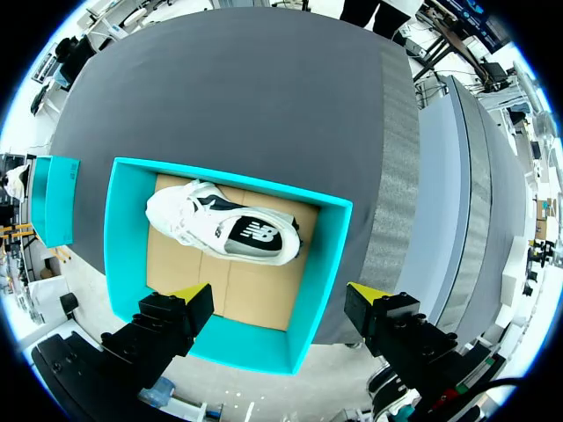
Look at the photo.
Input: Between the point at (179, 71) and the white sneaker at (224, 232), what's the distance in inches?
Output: About 18.3 inches, straight-line.
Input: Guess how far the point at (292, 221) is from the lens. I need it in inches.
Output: 13.1 inches from the camera.
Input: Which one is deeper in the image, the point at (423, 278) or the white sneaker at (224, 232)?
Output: It's the point at (423, 278).
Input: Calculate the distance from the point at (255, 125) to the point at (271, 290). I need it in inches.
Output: It's about 13.3 inches.
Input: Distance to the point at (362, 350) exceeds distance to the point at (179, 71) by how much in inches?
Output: Approximately 33.6 inches.
